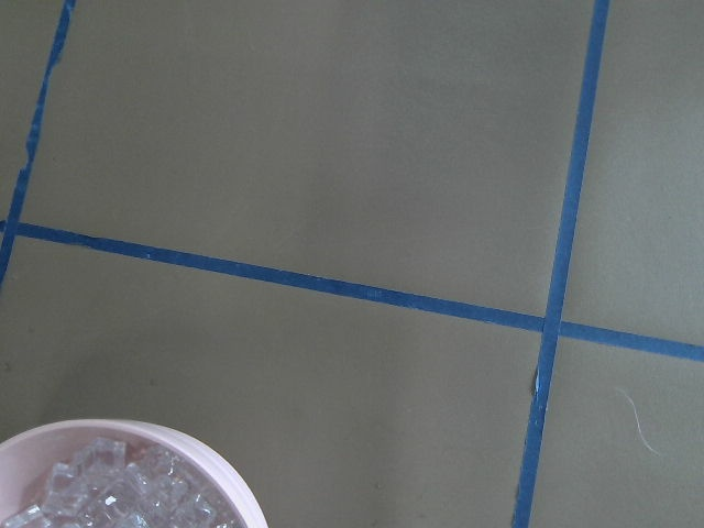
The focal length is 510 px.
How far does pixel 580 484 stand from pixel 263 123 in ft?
1.088

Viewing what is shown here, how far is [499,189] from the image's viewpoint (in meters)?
0.357

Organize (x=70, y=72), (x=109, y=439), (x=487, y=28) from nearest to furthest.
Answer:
(x=109, y=439), (x=487, y=28), (x=70, y=72)

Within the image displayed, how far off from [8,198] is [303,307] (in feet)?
0.806

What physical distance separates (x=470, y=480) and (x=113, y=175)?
13.26 inches

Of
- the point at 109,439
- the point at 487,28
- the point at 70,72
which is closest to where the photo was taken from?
the point at 109,439

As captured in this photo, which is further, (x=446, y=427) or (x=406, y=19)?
(x=406, y=19)

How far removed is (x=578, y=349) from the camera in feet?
1.120

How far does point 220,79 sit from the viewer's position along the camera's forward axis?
1.259ft

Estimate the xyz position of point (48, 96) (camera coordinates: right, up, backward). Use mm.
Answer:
(-238, 130, -396)

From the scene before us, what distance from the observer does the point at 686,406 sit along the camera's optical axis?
332 mm

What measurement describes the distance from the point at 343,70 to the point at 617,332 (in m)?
0.266

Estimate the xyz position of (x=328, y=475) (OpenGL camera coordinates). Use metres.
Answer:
(-0.017, -0.146, -0.347)

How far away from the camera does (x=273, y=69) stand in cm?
38.1

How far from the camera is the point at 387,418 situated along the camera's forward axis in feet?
1.141

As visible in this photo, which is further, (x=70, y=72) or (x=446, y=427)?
(x=70, y=72)

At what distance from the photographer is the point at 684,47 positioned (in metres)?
0.355

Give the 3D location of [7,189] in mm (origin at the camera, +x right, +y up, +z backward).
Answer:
(-267, 56, -391)

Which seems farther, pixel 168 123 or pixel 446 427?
pixel 168 123

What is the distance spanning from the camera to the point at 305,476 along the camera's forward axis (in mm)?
349

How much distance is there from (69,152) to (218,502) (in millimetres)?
279

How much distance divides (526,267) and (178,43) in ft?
1.012

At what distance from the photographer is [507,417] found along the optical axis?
34.1 centimetres
